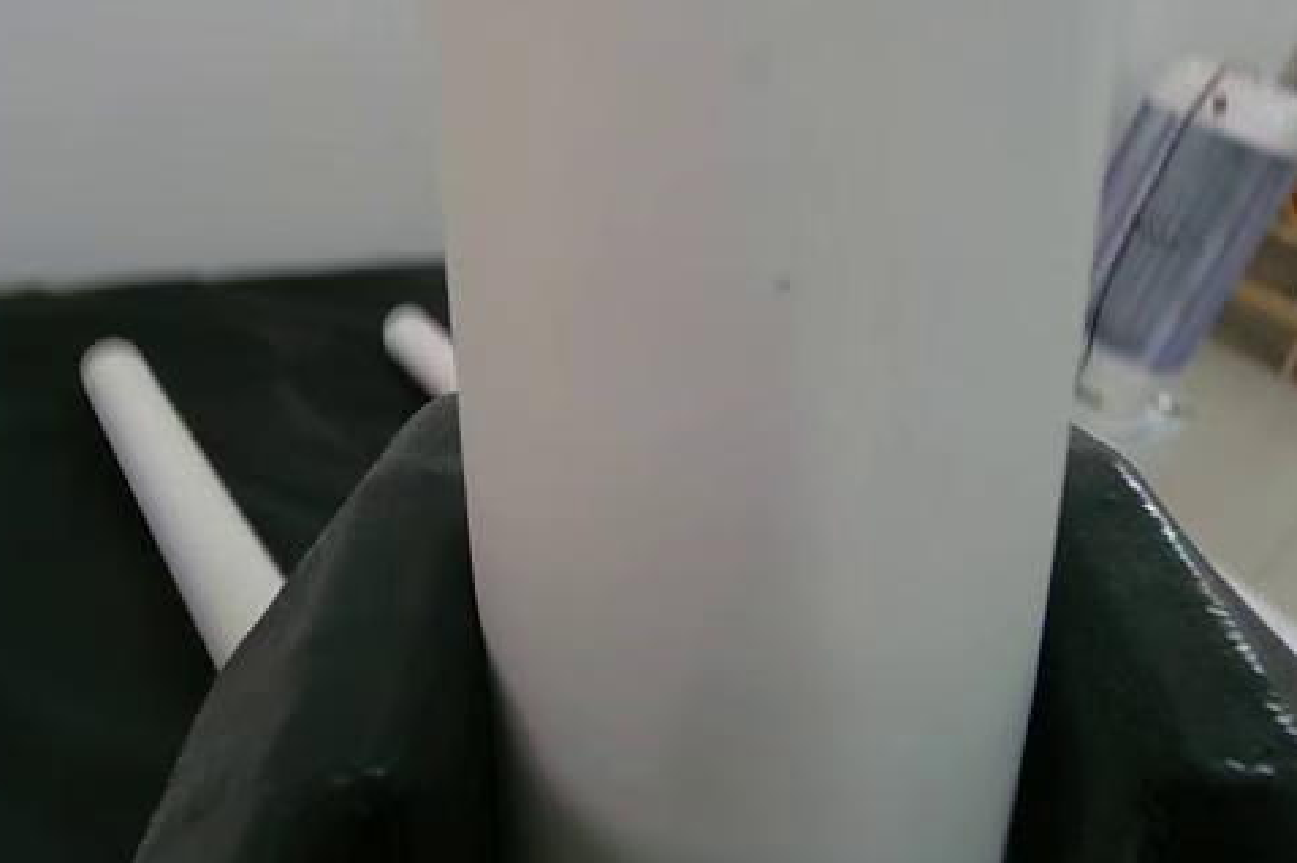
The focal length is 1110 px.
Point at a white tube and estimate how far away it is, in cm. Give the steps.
Position in the image: (226, 576)
Endpoints: (144, 511), (214, 476)
Apparent span = √((214 - 144)² + (511 - 476)²) = 78 px
Actual span ≈ 2.7 cm
Depth = focal length × actual span / apparent span = 1110 × 2.7 / 78 = 38.4 cm
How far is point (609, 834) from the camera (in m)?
0.061
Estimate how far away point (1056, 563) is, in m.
0.067
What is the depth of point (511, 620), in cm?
6.2
